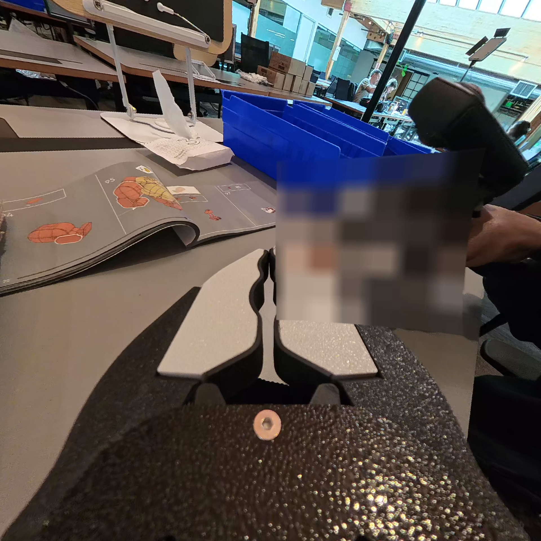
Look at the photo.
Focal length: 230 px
Relative to the camera, point (212, 439) sits at a depth of 4.7 centimetres.
The camera sees point (532, 530) at a depth of 15.8 centimetres.
Measured from the camera, point (8, 265) is 18.2 centimetres away.
Looking through the camera, point (358, 128) is about 80.1 centimetres away.
